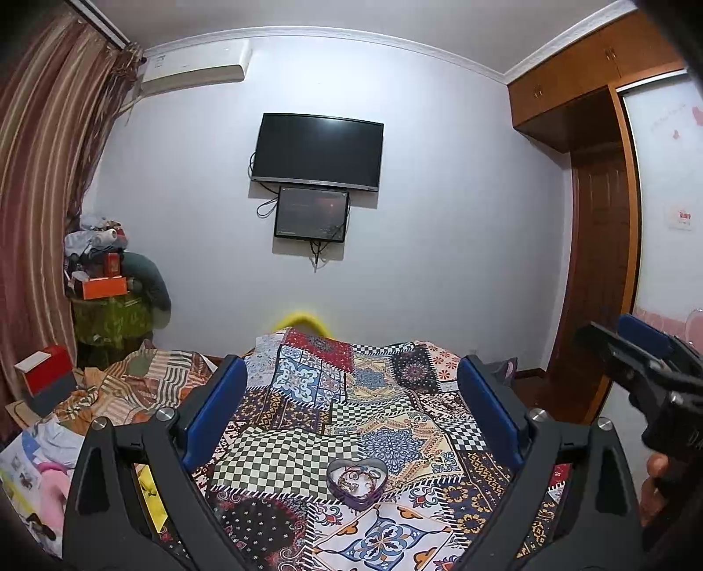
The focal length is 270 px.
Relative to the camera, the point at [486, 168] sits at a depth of 162.8 centimetres.
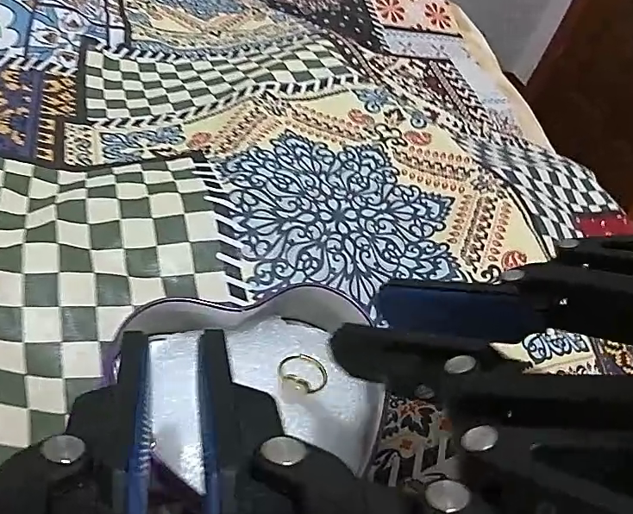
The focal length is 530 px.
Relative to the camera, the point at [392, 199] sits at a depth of 29.0 centimetres.
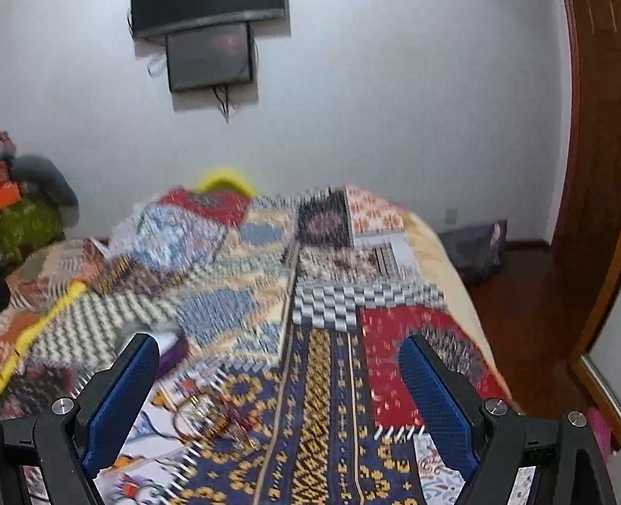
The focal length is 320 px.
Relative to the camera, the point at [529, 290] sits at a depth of 151.8 centimetres.
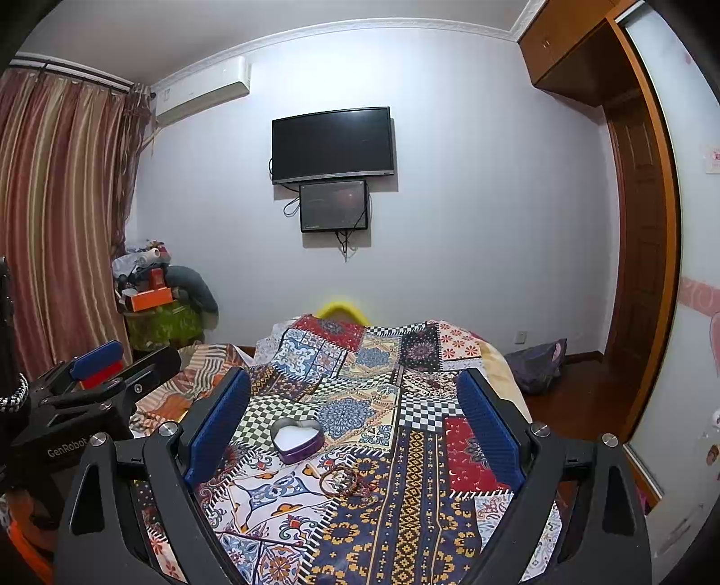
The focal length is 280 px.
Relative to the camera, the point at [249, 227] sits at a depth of 170.7 centimetres.
